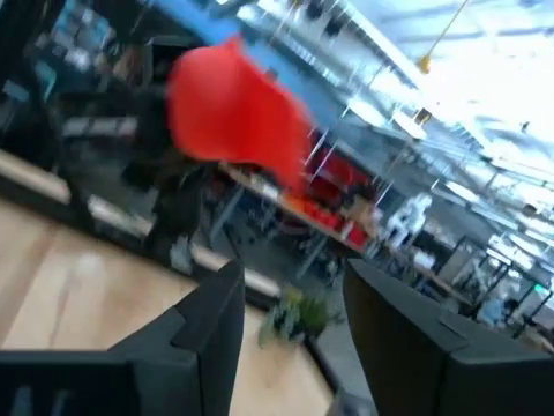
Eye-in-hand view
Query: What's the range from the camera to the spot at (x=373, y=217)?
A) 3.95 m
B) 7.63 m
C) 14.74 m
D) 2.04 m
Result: A
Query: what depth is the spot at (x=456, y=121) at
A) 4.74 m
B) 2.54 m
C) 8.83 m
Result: A
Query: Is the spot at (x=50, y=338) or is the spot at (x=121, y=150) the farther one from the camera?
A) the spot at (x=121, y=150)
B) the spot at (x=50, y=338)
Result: B
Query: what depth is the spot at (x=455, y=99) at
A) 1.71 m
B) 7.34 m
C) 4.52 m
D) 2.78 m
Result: C
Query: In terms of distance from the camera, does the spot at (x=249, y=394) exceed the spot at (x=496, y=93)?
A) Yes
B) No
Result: B
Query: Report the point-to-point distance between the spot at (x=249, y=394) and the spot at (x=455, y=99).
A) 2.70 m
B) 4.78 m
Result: B
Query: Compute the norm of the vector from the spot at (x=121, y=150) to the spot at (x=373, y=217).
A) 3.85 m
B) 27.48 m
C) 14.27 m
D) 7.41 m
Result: A
